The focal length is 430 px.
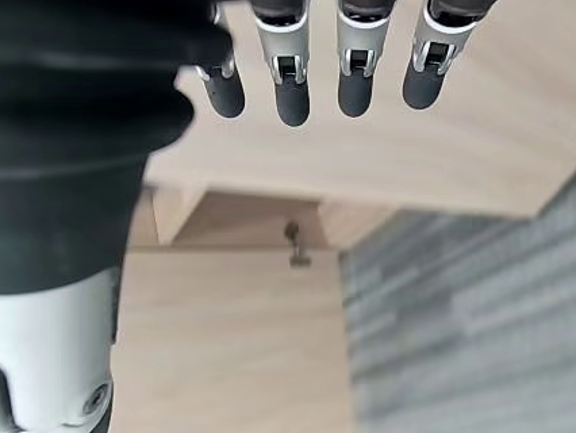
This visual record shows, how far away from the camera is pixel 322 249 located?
1.002 meters

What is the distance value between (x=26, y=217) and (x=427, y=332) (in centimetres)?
87.1

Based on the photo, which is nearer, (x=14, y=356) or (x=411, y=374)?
(x=14, y=356)

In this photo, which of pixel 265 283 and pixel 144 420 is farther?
pixel 265 283

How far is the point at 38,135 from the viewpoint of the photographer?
60 mm

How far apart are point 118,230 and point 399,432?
0.960m

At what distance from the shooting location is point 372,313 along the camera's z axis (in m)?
0.955

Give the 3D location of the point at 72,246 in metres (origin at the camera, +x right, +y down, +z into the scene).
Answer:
(-0.041, 0.006, 0.080)

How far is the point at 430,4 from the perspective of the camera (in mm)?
124

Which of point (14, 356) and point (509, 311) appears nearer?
point (14, 356)

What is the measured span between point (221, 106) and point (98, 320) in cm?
11.8

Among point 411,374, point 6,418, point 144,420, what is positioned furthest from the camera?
point 411,374

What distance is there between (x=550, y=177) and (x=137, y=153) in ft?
2.422

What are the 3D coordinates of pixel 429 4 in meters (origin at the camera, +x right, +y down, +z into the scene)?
(0.041, -0.062, 0.126)

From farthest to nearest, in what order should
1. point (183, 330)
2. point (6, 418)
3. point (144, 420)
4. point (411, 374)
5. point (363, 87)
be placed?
point (411, 374)
point (183, 330)
point (144, 420)
point (363, 87)
point (6, 418)

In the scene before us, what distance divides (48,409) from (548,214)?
745 millimetres

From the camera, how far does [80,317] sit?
91mm

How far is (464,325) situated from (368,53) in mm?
749

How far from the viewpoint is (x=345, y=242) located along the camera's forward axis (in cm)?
99.9

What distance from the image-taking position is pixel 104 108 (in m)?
0.061

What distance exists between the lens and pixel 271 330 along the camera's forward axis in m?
0.870

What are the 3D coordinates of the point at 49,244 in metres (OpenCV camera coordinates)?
(-0.043, 0.005, 0.077)

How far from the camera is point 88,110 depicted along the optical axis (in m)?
0.060
